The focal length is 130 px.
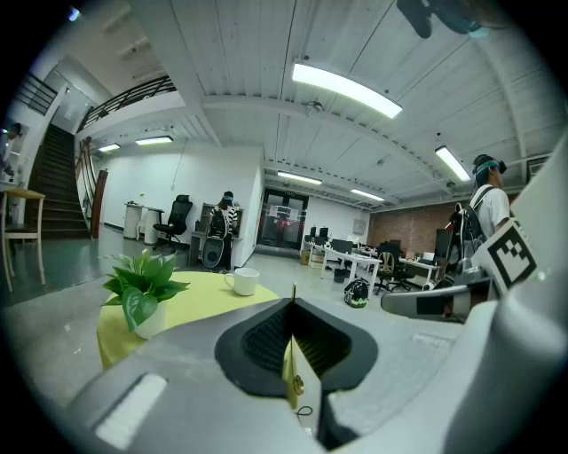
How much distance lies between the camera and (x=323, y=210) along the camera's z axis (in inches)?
184.51

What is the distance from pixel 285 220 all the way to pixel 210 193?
2.741 metres

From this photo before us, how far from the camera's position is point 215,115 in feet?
5.841

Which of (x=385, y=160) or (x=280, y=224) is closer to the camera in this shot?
(x=385, y=160)

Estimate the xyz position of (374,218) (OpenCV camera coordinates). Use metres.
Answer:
(3.615, -0.481, 4.929)

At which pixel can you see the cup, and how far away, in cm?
[242, 281], 46.4 cm

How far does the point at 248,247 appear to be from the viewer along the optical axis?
334.5cm

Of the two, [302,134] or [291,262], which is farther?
[291,262]

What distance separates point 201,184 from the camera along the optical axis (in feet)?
8.131

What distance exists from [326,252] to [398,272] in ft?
5.915

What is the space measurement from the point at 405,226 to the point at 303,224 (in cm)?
349.9

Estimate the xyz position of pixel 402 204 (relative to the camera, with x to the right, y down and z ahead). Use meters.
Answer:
(3.865, -0.869, 3.632)

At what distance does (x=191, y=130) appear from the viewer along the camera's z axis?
2.149 meters

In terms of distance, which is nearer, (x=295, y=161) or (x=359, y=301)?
(x=359, y=301)

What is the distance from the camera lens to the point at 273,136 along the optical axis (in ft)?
7.679

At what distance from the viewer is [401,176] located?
8.273 feet

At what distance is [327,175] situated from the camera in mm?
3462

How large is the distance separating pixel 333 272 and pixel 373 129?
343.6 centimetres
